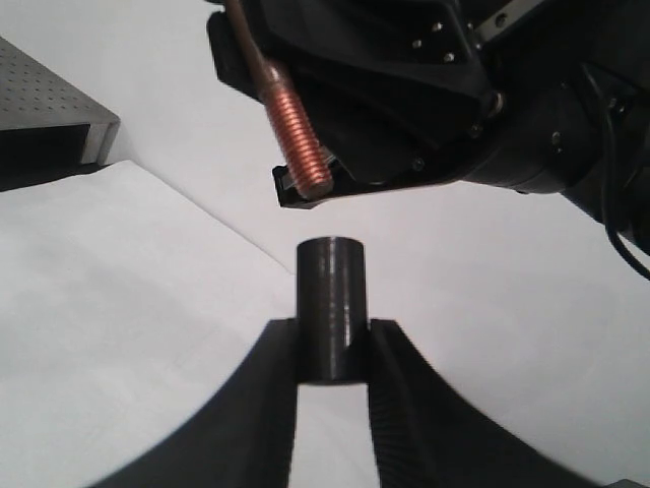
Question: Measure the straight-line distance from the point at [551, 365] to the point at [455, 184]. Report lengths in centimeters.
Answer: Approximately 27.5cm

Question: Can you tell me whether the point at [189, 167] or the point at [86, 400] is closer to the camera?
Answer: The point at [86, 400]

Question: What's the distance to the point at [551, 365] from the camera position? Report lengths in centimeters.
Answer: Approximately 67.2cm

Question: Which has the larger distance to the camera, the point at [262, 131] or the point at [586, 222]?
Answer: The point at [262, 131]

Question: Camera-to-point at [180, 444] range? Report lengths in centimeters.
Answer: Approximately 6.9cm

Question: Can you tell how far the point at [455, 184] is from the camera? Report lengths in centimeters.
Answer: Approximately 64.2cm

